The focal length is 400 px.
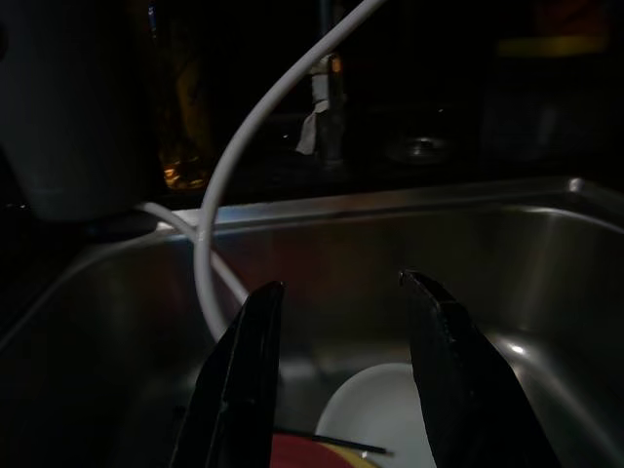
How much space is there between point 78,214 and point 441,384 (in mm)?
354

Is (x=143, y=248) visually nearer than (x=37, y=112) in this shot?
No

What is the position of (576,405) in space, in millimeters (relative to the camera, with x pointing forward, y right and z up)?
(344, 234, -157)

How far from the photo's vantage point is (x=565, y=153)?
1.303ft

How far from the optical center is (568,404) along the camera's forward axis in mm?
347

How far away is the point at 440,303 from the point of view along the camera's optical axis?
8.9cm

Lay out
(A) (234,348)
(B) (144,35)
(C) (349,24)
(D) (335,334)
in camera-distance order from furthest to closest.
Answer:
(D) (335,334) → (B) (144,35) → (C) (349,24) → (A) (234,348)

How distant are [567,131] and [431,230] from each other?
0.570 feet

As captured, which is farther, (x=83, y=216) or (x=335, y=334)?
(x=335, y=334)

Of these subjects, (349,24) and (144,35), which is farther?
(144,35)

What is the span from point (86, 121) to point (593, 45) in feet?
1.452

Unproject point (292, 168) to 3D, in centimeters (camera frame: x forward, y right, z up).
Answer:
(42.0, -1.9, 6.2)

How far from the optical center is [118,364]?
36.2 cm

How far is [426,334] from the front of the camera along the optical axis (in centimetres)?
8.9

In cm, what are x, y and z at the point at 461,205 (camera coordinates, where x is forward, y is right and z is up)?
(36.6, 14.0, 2.0)

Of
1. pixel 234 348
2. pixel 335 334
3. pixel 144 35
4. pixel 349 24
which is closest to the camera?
pixel 234 348

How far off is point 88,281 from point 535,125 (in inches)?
17.49

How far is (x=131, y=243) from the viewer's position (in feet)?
1.187

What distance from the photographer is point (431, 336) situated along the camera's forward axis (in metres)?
0.086

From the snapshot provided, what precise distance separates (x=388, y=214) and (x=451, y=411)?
30.1 cm

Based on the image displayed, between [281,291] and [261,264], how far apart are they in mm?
284

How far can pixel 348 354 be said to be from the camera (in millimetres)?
422

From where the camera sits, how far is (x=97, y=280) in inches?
13.54
